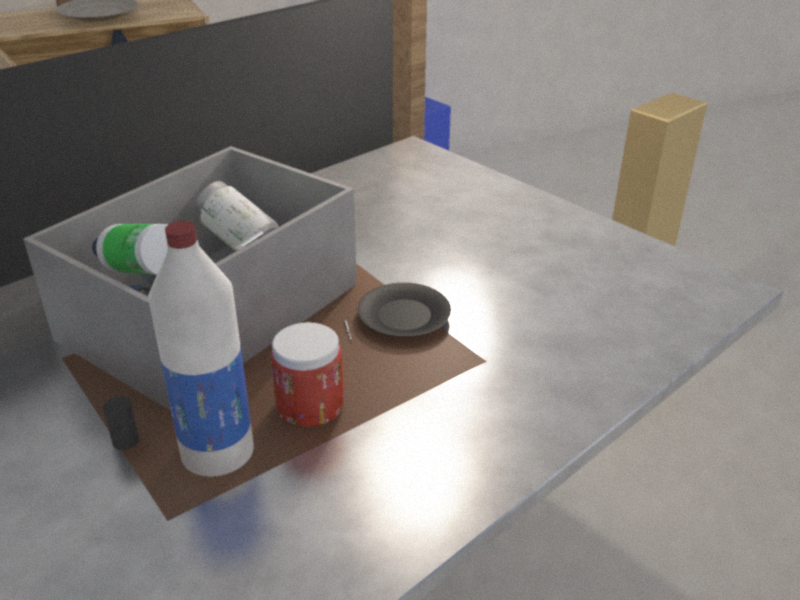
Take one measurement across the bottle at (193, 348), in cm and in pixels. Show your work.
Physical span ≈ 8.4 cm
Opposite edges: (160, 355), (239, 340)
Span in pixels = √((239 − 160)² + (355 − 340)²) = 80 px
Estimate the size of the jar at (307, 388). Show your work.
Physical span ≈ 12.8 cm
Opposite edges: (305, 323), (309, 425)
Span in pixels = √((309 − 305)² + (425 − 323)²) = 102 px
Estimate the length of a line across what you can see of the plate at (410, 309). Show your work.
Physical span ≈ 14.0 cm
Opposite edges: (358, 309), (451, 309)
Span in pixels = 451 − 358 = 93 px
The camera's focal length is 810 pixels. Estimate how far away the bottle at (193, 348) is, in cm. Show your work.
Depth = focal length × physical span / span in pixels = 810 × 8.4 / 80 = 85.0 cm
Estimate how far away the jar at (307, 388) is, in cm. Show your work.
Depth = focal length × physical span / span in pixels = 810 × 12.8 / 102 = 101.6 cm
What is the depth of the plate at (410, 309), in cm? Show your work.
Depth = focal length × physical span / span in pixels = 810 × 14.0 / 93 = 121.9 cm
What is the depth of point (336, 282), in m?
1.259
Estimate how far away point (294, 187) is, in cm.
127.8
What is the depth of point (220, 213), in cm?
121.8
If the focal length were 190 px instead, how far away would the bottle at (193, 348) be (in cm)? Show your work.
Depth = focal length × physical span / span in pixels = 190 × 8.4 / 80 = 19.9 cm
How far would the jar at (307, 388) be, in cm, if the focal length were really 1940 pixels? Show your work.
Depth = focal length × physical span / span in pixels = 1940 × 12.8 / 102 = 243.5 cm
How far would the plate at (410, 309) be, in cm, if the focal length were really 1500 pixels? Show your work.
Depth = focal length × physical span / span in pixels = 1500 × 14.0 / 93 = 225.8 cm
